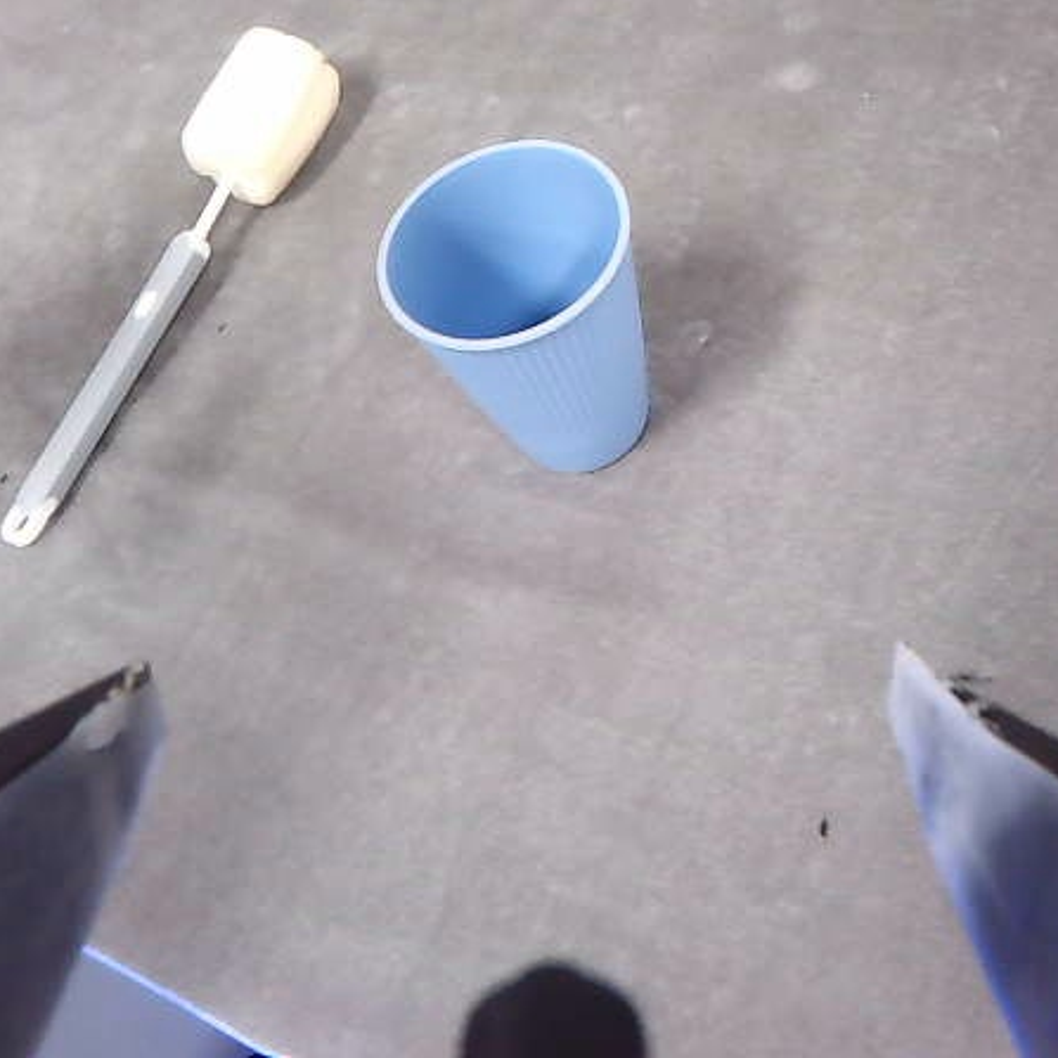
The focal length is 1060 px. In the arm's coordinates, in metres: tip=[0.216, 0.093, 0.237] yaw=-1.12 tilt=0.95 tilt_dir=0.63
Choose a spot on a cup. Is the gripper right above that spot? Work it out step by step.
Cup: at (505, 263)
Spot straight below the gripper: (709, 967)
Offset right in the image ~ -0.049 m
Offset up in the image ~ 0.226 m
Image right, in the arm's axes = (cos(yaw), sin(yaw)) = (cos(-1.12), sin(-1.12)) = (0.436, -0.900)
Image up, in the arm's axes = (-sin(yaw), cos(yaw)) = (0.900, 0.436)
Move = offset right * image right + offset up * image up = -0.049 * (0.436, -0.900) + 0.226 * (0.900, 0.436) = (0.182, 0.143) m
New position = tip + move = (0.216, 0.093) + (0.182, 0.143) = (0.398, 0.236) m
Distance to move = sqrt(0.182**2 + 0.143**2) = 0.231 m
Lined up (within 0.02 m)? 0.231 >= 0.02, so no
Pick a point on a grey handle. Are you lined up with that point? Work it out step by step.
Grey handle: at (183, 259)
Spot straight below the gripper: (709, 967)
Offset right in the image ~ -0.221 m
Offset up in the image ~ 0.308 m
Image right, in the arm's axes = (cos(yaw), sin(yaw)) = (cos(-1.12), sin(-1.12)) = (0.436, -0.900)
Image up, in the arm's axes = (-sin(yaw), cos(yaw)) = (0.900, 0.436)
Move = offset right * image right + offset up * image up = -0.221 * (0.436, -0.900) + 0.308 * (0.900, 0.436) = (0.181, 0.333) m
New position = tip + move = (0.216, 0.093) + (0.181, 0.333) = (0.397, 0.426) m
Distance to move = sqrt(0.181**2 + 0.333**2) = 0.379 m
Lined up (within 0.02 m)? 0.379 >= 0.02, so no
